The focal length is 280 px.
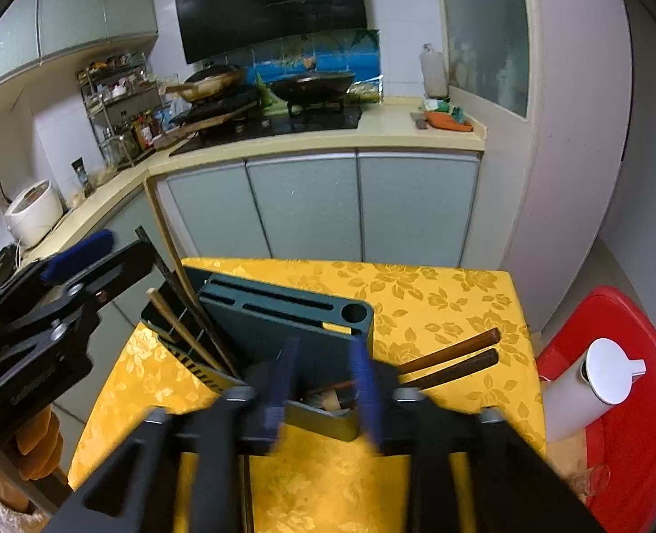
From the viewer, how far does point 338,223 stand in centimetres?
95.8

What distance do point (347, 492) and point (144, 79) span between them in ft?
5.624

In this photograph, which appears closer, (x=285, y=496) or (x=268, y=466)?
(x=285, y=496)

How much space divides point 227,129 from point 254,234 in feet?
1.556

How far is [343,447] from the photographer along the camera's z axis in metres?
0.260

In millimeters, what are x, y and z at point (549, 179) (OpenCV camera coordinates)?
(497, -200, 447)

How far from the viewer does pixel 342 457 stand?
25.1 cm

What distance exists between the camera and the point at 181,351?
229mm

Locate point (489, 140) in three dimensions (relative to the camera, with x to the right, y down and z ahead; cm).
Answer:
(46.1, -36.4, 63.4)

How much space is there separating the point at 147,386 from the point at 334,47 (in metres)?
1.367

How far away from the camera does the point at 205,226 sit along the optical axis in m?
1.052

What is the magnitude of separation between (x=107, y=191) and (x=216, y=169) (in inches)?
18.78

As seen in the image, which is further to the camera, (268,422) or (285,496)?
(285,496)

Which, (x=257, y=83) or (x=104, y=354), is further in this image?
(x=257, y=83)

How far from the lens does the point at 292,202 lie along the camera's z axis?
925mm

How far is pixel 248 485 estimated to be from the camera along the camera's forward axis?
0.743ft

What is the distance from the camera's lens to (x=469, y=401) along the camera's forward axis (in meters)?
0.275
